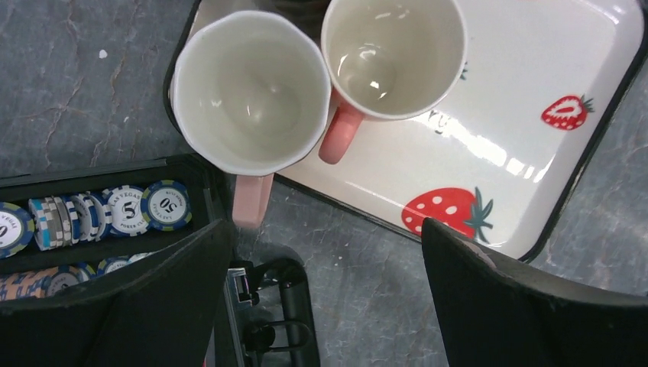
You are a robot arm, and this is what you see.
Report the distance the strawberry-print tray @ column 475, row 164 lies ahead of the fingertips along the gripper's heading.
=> 12.0 centimetres
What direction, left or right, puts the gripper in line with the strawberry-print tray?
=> Right
